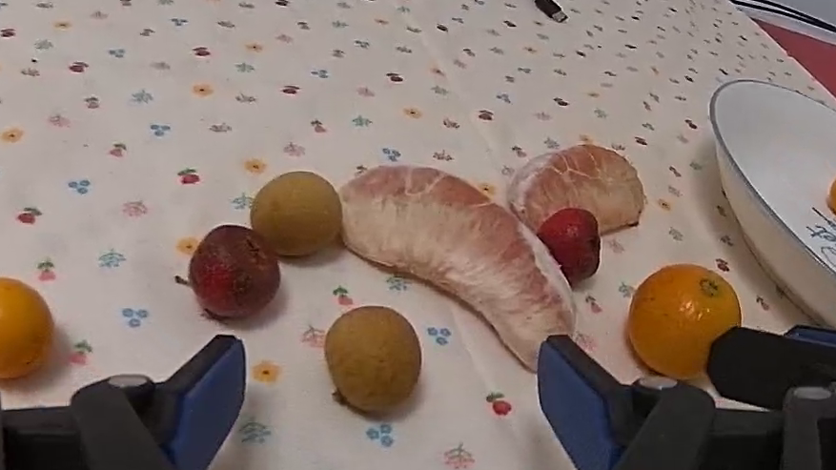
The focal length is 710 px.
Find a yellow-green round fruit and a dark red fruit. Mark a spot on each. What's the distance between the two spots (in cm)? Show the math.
Yellow-green round fruit: at (373, 355), depth ≈ 17.7 cm
Dark red fruit: at (235, 274), depth ≈ 18.5 cm
Gap across the image ≈ 4.2 cm
Depth gap = 18.5 - 17.7 = 0.8 cm
Straight-line distance = √(gap across the image² + depth gap²) = √(4.2² + 0.8²) = 4.3 cm
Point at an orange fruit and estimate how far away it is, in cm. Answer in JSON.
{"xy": [685, 308], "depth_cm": 20.8}
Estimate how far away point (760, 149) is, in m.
0.348
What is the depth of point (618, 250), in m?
0.271
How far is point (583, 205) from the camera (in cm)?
26.5
